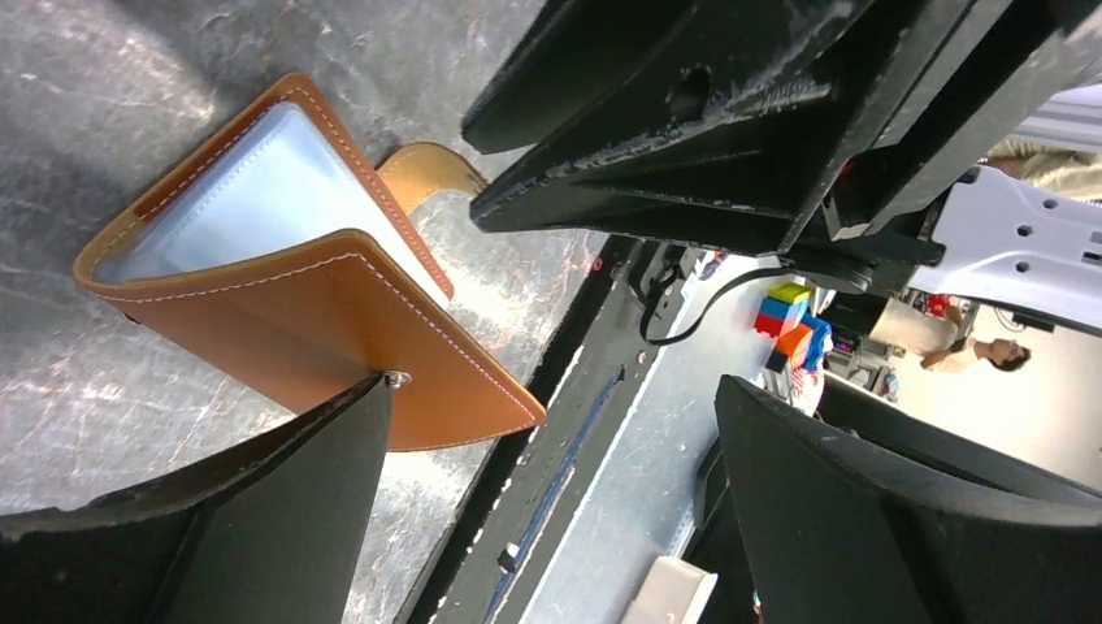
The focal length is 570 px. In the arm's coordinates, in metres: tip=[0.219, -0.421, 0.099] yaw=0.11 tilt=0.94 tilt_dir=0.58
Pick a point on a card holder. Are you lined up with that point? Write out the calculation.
Card holder: at (300, 304)
Where the gripper would land, going straight down: (518, 367)
Error right in the image ≈ -0.045 m
Error up in the image ≈ 0.031 m
Image right, in the arm's axes = (cos(yaw), sin(yaw)) = (cos(0.11), sin(0.11)) = (0.994, 0.110)
Image up, in the arm's axes = (-sin(yaw), cos(yaw)) = (-0.110, 0.994)
Move = error right × image right + error up × image up = -0.045 × (0.994, 0.110) + 0.031 × (-0.110, 0.994) = (-0.048, 0.026) m
New position = tip + move = (0.219, -0.421) + (-0.048, 0.026) = (0.171, -0.395) m
Distance to move = √((-0.048)² + 0.026²) = 0.055 m
Lined up (within 0.02 m)? 0.055 ≥ 0.02, so no
